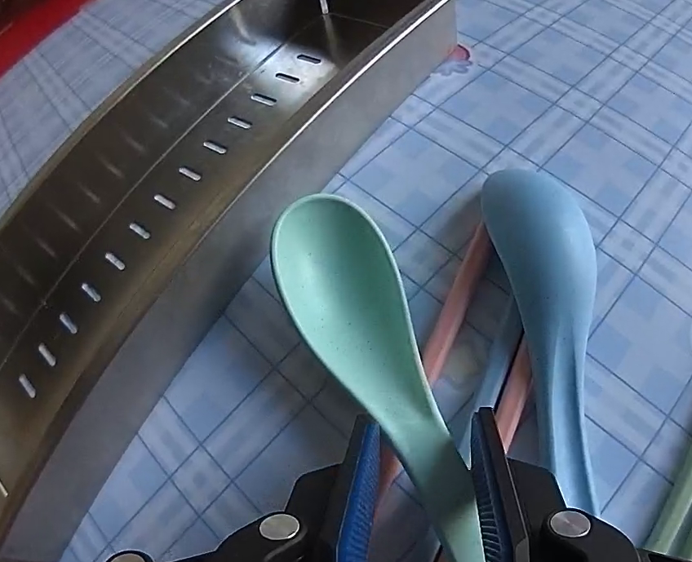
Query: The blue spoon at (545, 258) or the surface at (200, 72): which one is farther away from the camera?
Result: The surface at (200, 72)
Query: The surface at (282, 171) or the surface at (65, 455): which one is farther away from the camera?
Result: The surface at (282, 171)
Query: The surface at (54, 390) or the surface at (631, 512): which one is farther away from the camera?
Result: The surface at (54, 390)
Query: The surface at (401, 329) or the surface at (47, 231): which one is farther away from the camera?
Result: The surface at (47, 231)
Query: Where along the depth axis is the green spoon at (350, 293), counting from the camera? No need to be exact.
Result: About 14 centimeters
